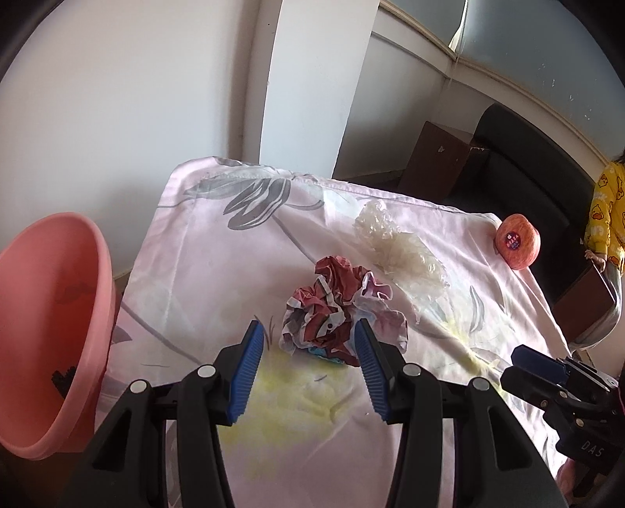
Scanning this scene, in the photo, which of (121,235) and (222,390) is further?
(121,235)

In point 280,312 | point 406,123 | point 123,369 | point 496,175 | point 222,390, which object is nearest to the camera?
point 222,390

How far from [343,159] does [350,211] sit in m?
0.954

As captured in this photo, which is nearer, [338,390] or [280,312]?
[338,390]

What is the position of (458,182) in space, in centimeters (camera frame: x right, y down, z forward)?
(49.5, -27.8, 66.6)

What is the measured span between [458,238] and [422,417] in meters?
0.284

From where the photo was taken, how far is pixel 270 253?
202 mm

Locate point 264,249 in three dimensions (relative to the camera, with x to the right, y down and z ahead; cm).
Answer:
(-4.0, -1.3, 20.3)

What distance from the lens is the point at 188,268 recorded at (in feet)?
0.559

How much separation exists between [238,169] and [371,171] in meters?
1.199

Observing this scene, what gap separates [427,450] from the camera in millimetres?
41

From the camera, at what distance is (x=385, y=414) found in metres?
0.063

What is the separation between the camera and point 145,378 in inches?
4.26

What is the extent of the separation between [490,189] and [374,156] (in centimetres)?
64.4

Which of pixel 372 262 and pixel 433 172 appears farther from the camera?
pixel 433 172

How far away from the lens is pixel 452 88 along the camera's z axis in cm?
97.1

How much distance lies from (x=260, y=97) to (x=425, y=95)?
115.4cm

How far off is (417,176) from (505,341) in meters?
0.691

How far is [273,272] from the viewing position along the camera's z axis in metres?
0.190

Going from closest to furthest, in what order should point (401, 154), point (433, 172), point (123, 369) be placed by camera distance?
point (123, 369) → point (433, 172) → point (401, 154)

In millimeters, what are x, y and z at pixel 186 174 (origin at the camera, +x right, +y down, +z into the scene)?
(-144, -105, 238)

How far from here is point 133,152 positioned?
0.395 metres

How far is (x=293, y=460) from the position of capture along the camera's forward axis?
10.3 cm
